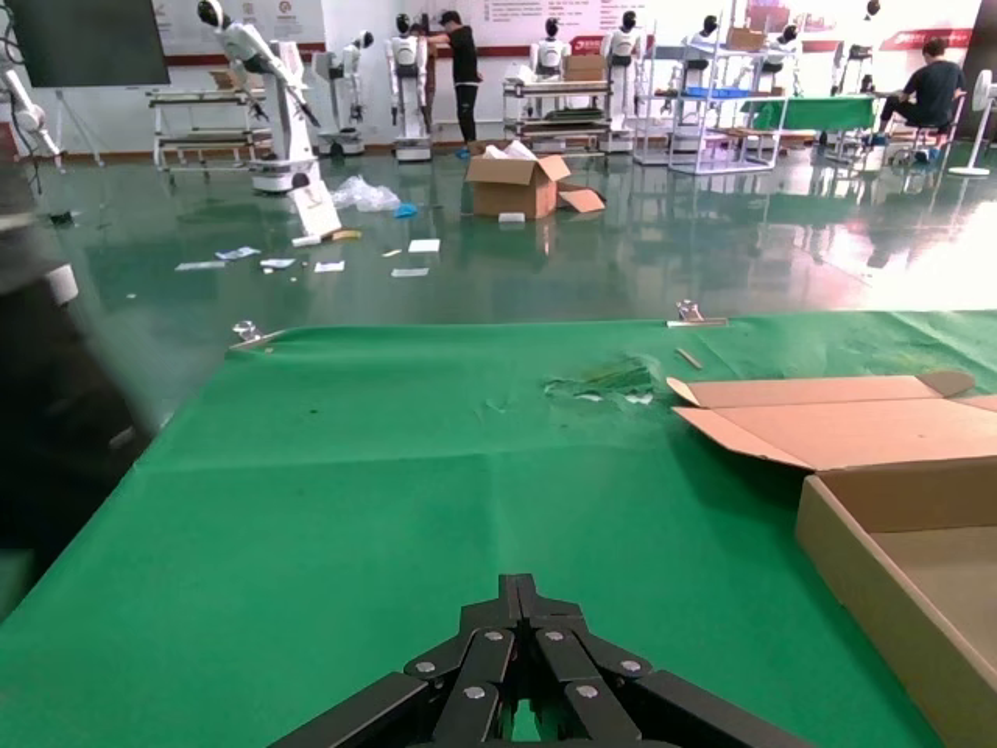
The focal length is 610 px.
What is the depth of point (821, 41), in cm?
484.9
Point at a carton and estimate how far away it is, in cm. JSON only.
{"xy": [583, 66], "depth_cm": 484.0}
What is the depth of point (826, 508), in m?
0.367
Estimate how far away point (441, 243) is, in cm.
339.0
